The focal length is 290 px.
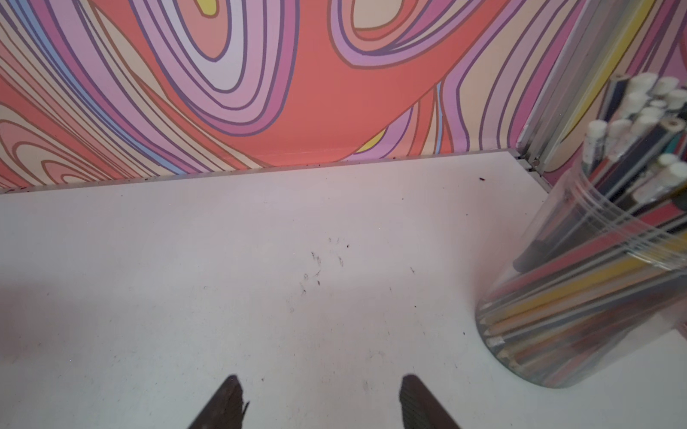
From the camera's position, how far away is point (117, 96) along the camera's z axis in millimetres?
367

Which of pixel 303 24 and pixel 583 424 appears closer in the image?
pixel 583 424

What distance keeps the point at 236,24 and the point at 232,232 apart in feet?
0.77

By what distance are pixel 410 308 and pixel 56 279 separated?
14.73 inches

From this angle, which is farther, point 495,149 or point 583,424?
point 495,149

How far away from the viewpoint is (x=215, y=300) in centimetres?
27.9

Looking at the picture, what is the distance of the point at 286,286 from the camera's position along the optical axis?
294mm

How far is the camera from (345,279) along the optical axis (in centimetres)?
30.3

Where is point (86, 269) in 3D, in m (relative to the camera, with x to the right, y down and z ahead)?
(-0.286, 0.057, 0.295)

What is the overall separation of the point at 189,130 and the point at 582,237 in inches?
17.59

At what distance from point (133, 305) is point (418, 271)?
0.29 metres

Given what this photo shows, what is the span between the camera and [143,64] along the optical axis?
13.88 inches

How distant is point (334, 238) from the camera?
34.1 cm

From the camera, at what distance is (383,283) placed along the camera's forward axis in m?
0.30

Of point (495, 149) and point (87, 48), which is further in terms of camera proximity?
point (495, 149)

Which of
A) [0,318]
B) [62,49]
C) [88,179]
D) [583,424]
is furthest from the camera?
[88,179]

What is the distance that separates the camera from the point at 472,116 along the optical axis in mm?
470

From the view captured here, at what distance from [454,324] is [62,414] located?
0.33 m

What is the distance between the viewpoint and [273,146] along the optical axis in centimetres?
44.5

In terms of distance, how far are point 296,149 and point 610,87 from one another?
1.196 ft

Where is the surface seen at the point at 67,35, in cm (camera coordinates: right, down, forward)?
(-32.5, -19.6, 32.0)

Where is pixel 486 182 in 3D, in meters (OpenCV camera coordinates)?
(0.198, -0.040, 0.423)

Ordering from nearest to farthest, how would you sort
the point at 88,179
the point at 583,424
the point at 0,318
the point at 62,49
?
1. the point at 583,424
2. the point at 0,318
3. the point at 62,49
4. the point at 88,179
